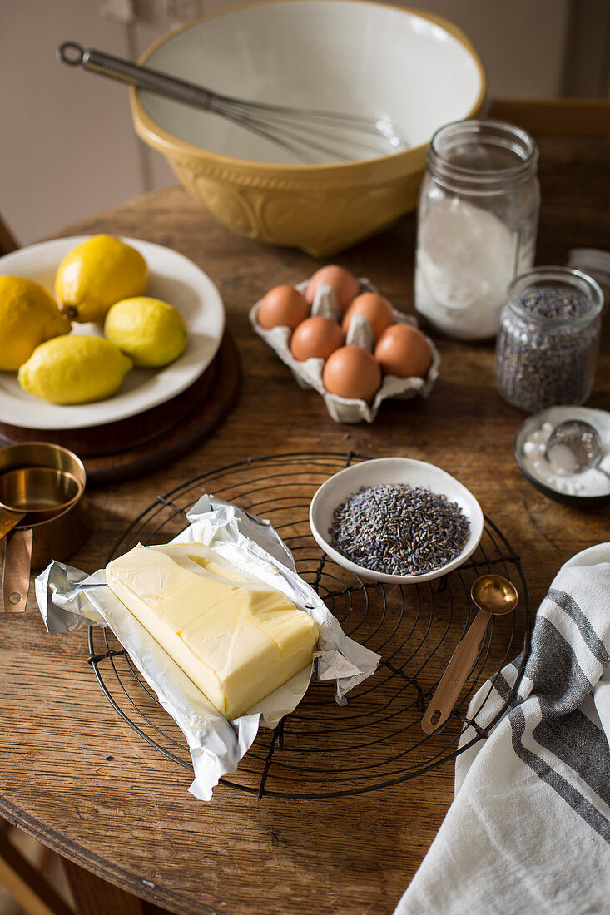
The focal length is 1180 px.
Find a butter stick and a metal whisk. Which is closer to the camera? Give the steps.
Butter stick: at (215, 622), depth ~ 62.8 cm
Metal whisk: at (255, 116), depth ~ 96.8 cm
Comparison: 62.8 < 96.8
Closer to the camera: butter stick
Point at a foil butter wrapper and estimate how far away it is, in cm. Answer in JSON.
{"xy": [165, 674], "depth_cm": 62.7}
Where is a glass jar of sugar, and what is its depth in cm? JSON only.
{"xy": [473, 225], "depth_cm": 81.8}
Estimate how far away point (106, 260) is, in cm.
82.2
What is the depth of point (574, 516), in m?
0.745
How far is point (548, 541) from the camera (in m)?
0.729
